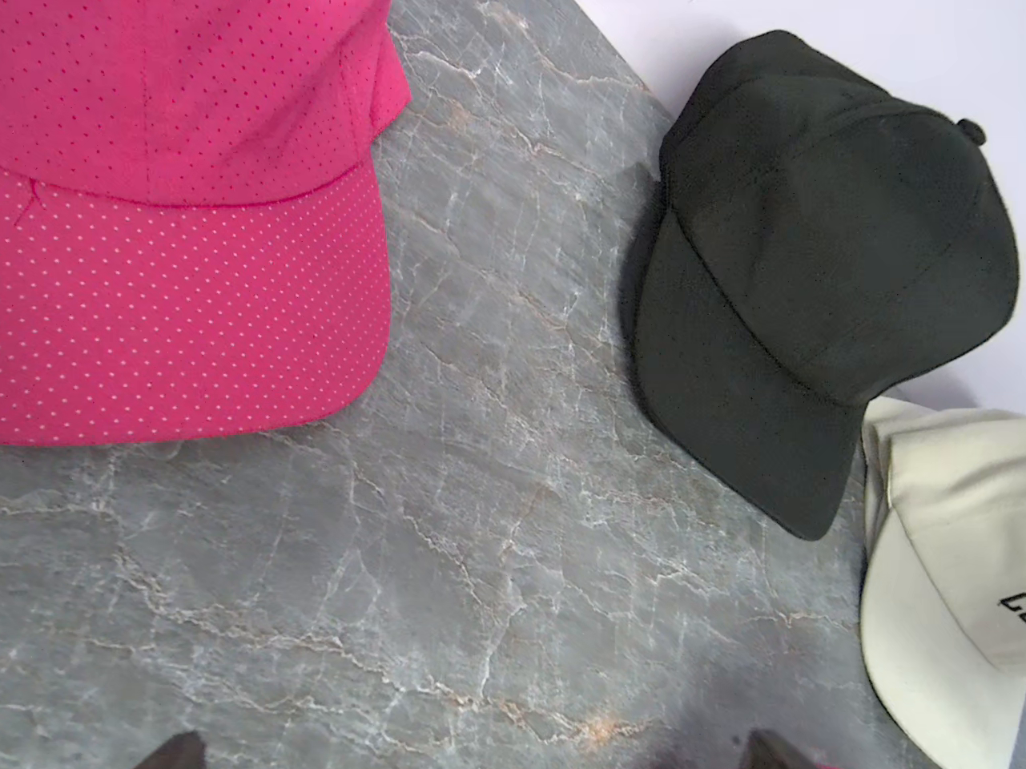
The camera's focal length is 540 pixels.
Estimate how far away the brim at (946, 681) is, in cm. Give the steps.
Physical size ≈ 15.8 cm
Edge pixels: (865, 580), (1010, 761)
Apparent size = √((1010 − 865)² + (761 − 580)²) = 232 px
Distance = focal length × physical size ÷ apparent size = 540 × 15.8 ÷ 232 = 36.8 cm
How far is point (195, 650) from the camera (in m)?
0.17
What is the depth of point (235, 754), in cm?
16.8
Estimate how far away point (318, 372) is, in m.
0.20
